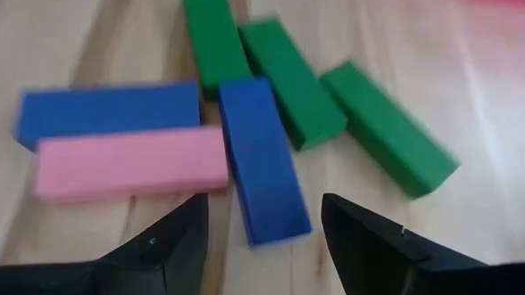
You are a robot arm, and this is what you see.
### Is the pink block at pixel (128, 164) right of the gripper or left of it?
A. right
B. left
B

